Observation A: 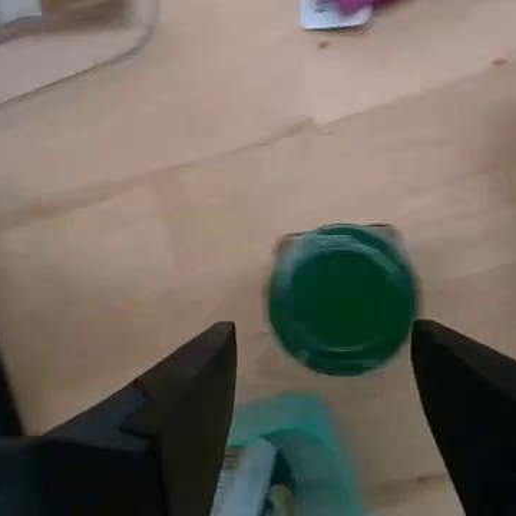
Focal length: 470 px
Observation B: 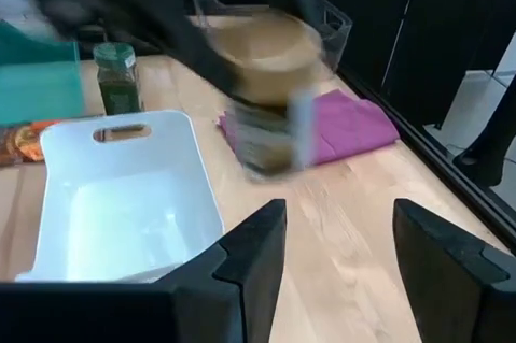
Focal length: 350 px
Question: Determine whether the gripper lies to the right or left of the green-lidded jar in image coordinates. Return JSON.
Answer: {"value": "right"}

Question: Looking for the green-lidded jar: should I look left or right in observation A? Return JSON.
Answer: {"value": "right"}

